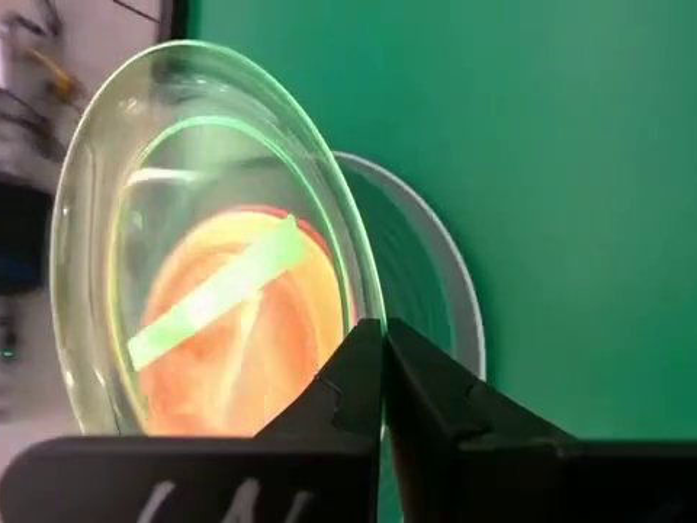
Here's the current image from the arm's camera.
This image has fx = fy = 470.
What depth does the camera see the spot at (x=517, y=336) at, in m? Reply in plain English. 0.242 metres from the camera.
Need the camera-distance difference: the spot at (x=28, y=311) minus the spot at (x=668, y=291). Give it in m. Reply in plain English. Close to 2.018 metres.
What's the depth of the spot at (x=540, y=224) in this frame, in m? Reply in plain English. Maybe 0.242 metres.
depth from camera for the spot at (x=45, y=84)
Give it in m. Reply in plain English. Roughly 2.316 metres from the viewpoint.
